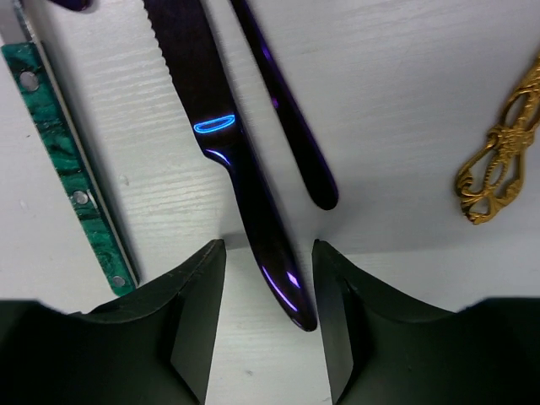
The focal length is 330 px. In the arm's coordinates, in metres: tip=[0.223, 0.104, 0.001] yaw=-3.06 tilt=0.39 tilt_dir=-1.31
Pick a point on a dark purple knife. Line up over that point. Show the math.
Dark purple knife: pixel (228, 143)
Where the gripper would land: (267, 247)
Offset right in the image ≈ -0.014 m
Offset up in the image ≈ 0.047 m
Image right, in the arm's axes = (cos(yaw), sin(yaw)) = (cos(-3.06), sin(-3.06)) = (-0.997, -0.082)
Image up, in the arm's axes = (-sin(yaw), cos(yaw)) = (0.082, -0.997)
Move = offset right × image right + offset up × image up = -0.014 × (-0.997, -0.082) + 0.047 × (0.082, -0.997) = (0.018, -0.046) m
Goal = tip + move = (0.223, 0.104) + (0.018, -0.046) = (0.241, 0.058) m
Distance to move = √(0.018² + (-0.046)²) = 0.049 m
Lined up before the move (within 0.02 m)? 0.049 ≥ 0.02, so no
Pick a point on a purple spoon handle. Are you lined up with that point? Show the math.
Purple spoon handle: pixel (290, 126)
Where the gripper would land: (267, 247)
Offset right in the image ≈ 0.009 m
Offset up in the image ≈ 0.054 m
Image right, in the arm's axes = (cos(yaw), sin(yaw)) = (cos(-3.06), sin(-3.06)) = (-0.997, -0.082)
Image up, in the arm's axes = (-sin(yaw), cos(yaw)) = (0.082, -0.997)
Move = offset right × image right + offset up × image up = 0.009 × (-0.997, -0.082) + 0.054 × (0.082, -0.997) = (-0.005, -0.055) m
Goal = tip + move = (0.223, 0.104) + (-0.005, -0.055) = (0.218, 0.049) m
Distance to move = √((-0.005)² + (-0.055)²) = 0.055 m
Lined up (within 0.02 m)? 0.055 ≥ 0.02, so no
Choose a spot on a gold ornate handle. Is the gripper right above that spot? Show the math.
Gold ornate handle: pixel (499, 161)
Where the gripper would land: (267, 247)
Offset right in the image ≈ 0.088 m
Offset up in the image ≈ 0.042 m
Image right, in the arm's axes = (cos(yaw), sin(yaw)) = (cos(-3.06), sin(-3.06)) = (-0.997, -0.082)
Image up, in the arm's axes = (-sin(yaw), cos(yaw)) = (0.082, -0.997)
Move = offset right × image right + offset up × image up = 0.088 × (-0.997, -0.082) + 0.042 × (0.082, -0.997) = (-0.084, -0.049) m
Goal = tip + move = (0.223, 0.104) + (-0.084, -0.049) = (0.139, 0.055) m
Distance to move = √((-0.084)² + (-0.049)²) = 0.097 m
Lined up (within 0.02 m)? 0.097 ≥ 0.02, so no
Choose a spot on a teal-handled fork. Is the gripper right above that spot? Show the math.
Teal-handled fork: pixel (63, 161)
Where the gripper would land: (267, 247)
Offset right in the image ≈ -0.078 m
Offset up in the image ≈ 0.042 m
Image right, in the arm's axes = (cos(yaw), sin(yaw)) = (cos(-3.06), sin(-3.06)) = (-0.997, -0.082)
Image up, in the arm's axes = (-sin(yaw), cos(yaw)) = (0.082, -0.997)
Move = offset right × image right + offset up × image up = -0.078 × (-0.997, -0.082) + 0.042 × (0.082, -0.997) = (0.081, -0.035) m
Goal = tip + move = (0.223, 0.104) + (0.081, -0.035) = (0.304, 0.069) m
Distance to move = √(0.081² + (-0.035)²) = 0.088 m
Lined up (within 0.02 m)? 0.088 ≥ 0.02, so no
